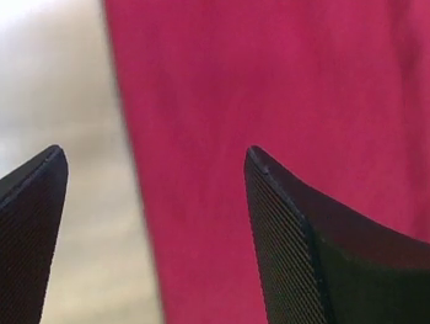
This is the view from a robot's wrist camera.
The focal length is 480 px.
[request] Depth estimate for the red cloth near (317,17), please.
A: 5.1 in B: 10.0 in
[reply] B
[request] How far is the red cloth near (317,17) laterally from where the fingertips are?
A: left by 3.3 in B: right by 3.3 in
[reply] B
